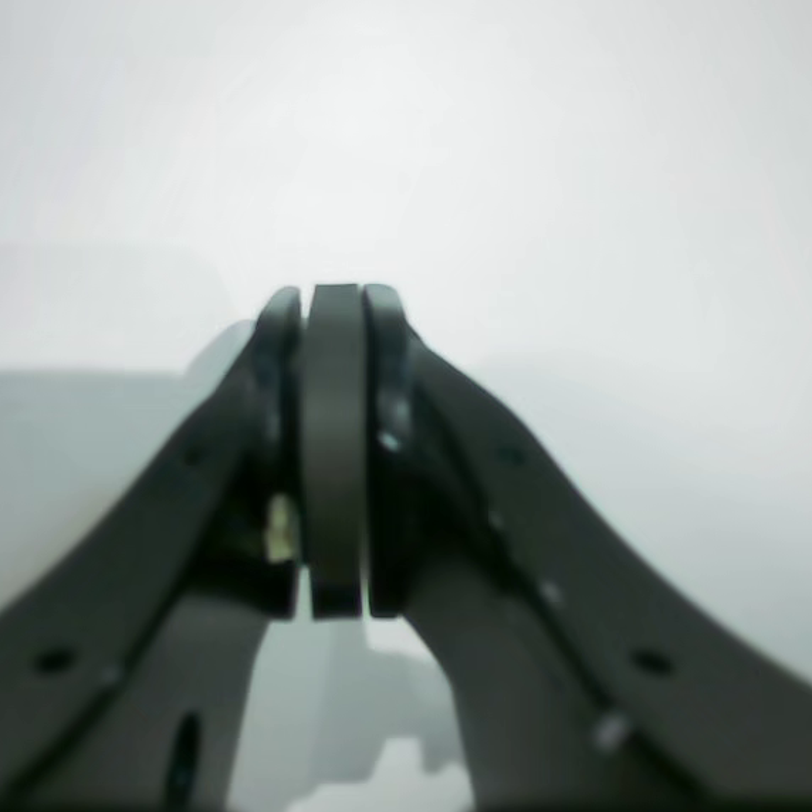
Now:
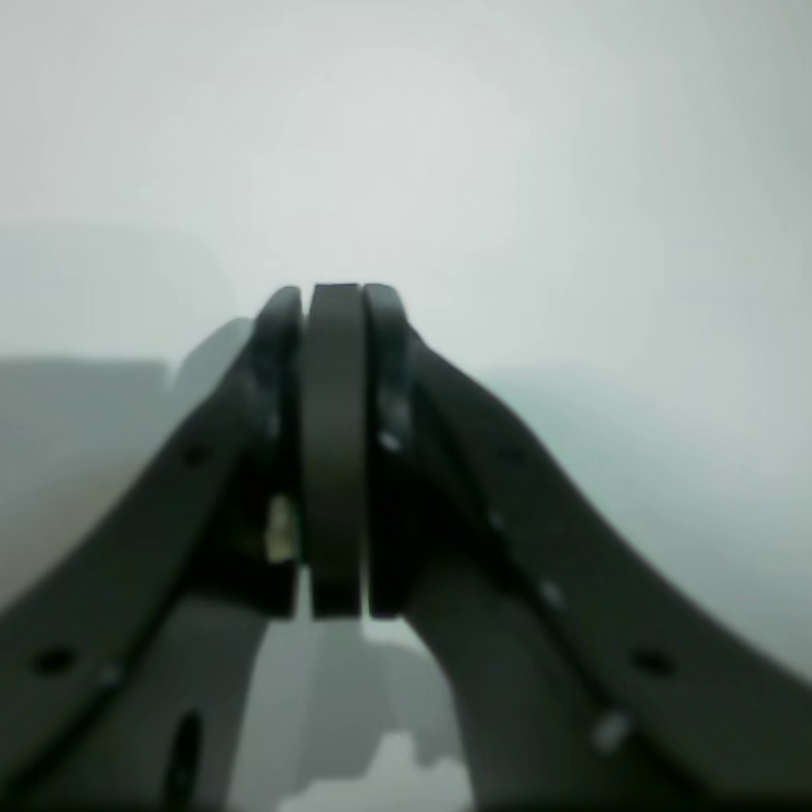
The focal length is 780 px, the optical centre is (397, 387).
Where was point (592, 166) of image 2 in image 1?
[443, 57]
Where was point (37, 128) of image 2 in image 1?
out of view
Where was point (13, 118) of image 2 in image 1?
out of view
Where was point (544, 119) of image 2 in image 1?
[386, 10]
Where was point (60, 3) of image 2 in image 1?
out of view
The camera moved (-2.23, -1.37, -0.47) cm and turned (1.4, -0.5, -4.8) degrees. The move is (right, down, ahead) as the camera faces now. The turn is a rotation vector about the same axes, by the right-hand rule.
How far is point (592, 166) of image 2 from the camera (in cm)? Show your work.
In image 1: (443, 57)
Lens distortion: small
Corrected for the turn = (443, 57) rotated by (-1.4, 0.5, 4.8) degrees = (476, 84)
Disparity in x = 476 − 592 = -116 px
Pixels from centre = 476 − 397 = 79 px
Depth = (focal length × move right − pixels from centre × move ahead) ÷ disparity = (780 × (-2.23) − 79 × (-0.47)) ÷ (-116) = (-1739.4 − (-37.13)) ÷ (-116) = -1702.27 ÷ (-116) = 14.7 cm
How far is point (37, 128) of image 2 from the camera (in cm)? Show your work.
In image 1: out of view, so can't triangulate
Estimated depth ≈ 12.9 cm
